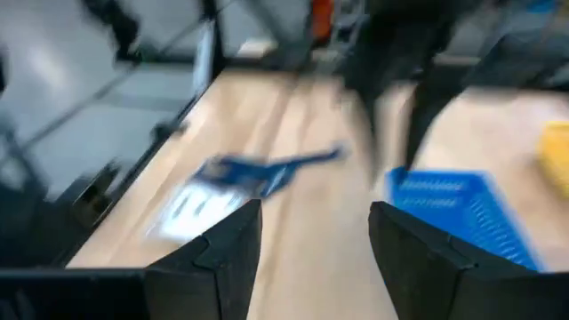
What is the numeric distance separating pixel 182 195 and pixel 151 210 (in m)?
0.053

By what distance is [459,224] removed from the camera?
1.119 feet

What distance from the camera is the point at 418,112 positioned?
0.187m

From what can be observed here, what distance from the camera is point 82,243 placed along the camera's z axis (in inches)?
13.52

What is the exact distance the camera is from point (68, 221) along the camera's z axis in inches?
13.40

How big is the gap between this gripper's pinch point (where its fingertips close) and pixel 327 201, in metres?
0.278

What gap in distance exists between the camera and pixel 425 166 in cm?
42.2

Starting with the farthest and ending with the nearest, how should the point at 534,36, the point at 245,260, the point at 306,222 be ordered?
the point at 306,222 > the point at 534,36 > the point at 245,260

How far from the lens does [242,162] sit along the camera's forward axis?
0.436m

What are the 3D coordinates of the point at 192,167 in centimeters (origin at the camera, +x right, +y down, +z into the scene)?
(-14.3, 0.9, 43.8)

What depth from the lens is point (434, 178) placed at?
1.103 feet

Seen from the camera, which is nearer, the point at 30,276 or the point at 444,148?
the point at 30,276

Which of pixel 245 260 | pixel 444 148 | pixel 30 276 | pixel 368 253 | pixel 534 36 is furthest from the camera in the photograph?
pixel 444 148

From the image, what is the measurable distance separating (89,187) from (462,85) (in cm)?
39.8

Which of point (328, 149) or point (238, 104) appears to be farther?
point (238, 104)

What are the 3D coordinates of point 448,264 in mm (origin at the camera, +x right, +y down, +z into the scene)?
(35, 22, 61)

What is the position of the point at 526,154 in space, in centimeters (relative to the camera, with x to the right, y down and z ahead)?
(36.9, -1.1, 43.5)

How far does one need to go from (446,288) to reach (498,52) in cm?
17.1

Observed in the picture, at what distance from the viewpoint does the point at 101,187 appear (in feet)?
1.205

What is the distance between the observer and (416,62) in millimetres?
182

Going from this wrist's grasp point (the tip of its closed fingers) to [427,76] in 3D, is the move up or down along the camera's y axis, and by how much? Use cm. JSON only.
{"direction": "up", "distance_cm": 7.3}

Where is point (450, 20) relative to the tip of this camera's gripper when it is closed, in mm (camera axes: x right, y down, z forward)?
(89, -104, 62)

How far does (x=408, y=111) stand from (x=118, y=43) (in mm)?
710

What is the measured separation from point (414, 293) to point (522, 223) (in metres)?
0.372

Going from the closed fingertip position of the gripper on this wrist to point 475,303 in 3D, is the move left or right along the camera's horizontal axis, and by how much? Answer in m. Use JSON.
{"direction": "right", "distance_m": 0.025}

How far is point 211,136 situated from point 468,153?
0.417m

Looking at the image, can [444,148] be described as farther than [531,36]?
Yes
